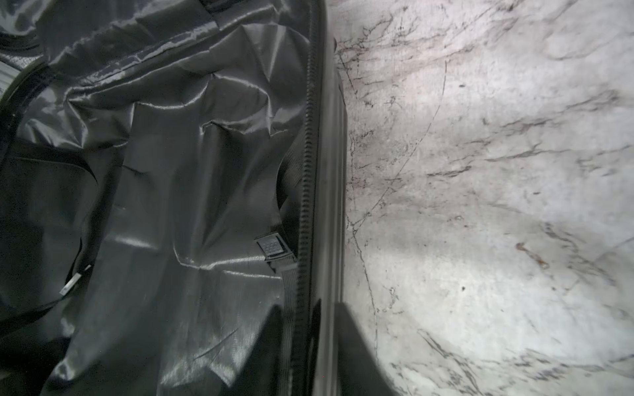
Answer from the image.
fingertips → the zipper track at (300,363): 3.2 centimetres
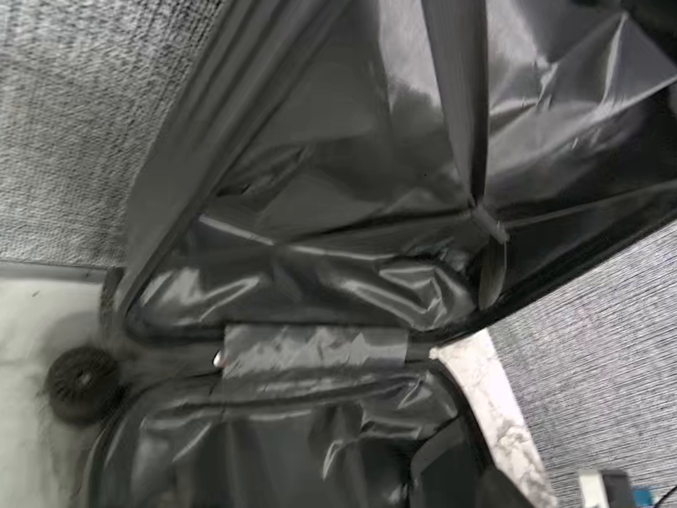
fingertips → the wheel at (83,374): 34.1 centimetres
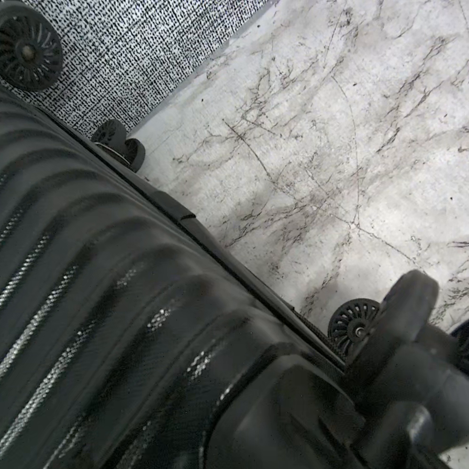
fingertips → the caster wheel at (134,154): 33.3 centimetres
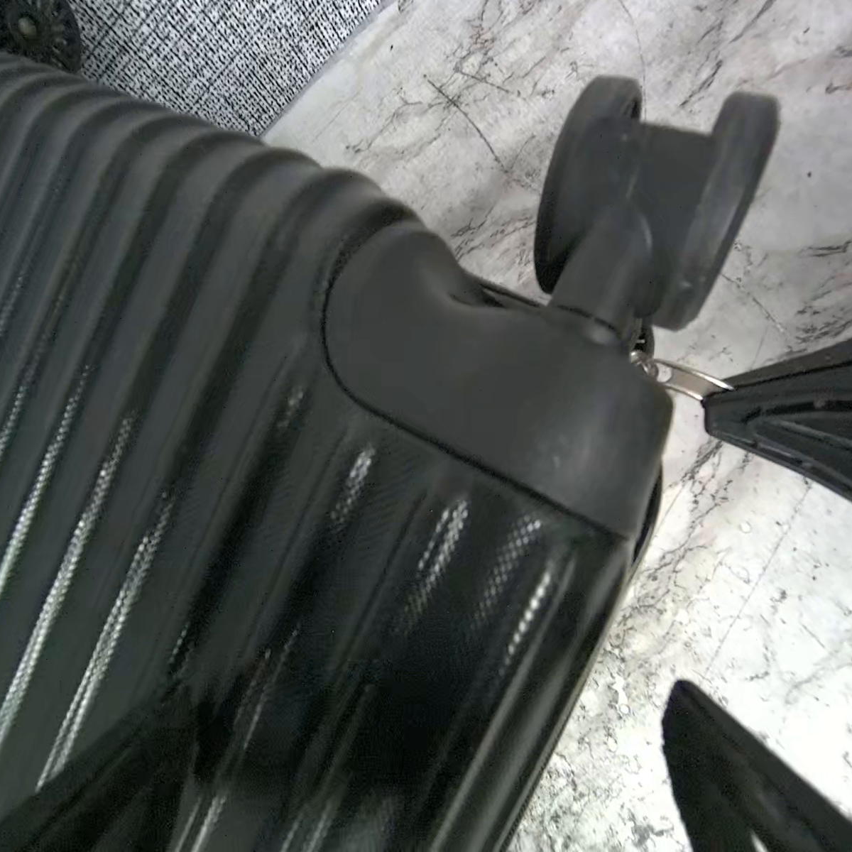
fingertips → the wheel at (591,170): 9.9 centimetres
